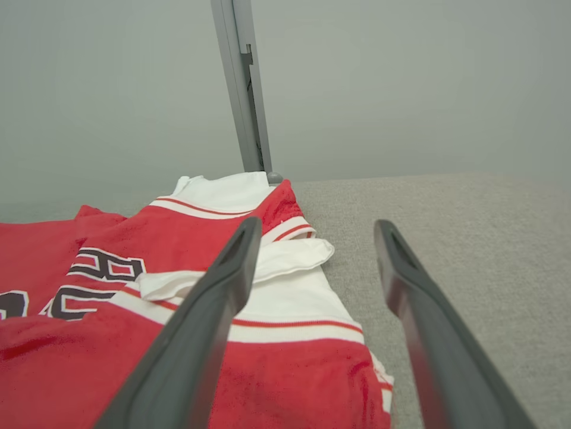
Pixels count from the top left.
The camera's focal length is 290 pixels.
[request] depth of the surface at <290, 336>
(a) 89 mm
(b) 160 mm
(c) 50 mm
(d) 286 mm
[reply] b
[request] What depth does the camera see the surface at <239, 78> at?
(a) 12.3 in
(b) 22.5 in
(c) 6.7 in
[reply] b
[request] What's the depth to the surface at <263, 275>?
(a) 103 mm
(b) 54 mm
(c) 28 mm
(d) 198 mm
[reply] d
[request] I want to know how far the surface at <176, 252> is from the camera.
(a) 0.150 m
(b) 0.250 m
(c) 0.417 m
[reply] b
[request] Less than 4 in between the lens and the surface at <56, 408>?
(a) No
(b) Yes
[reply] a
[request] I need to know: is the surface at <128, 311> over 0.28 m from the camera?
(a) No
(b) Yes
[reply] a
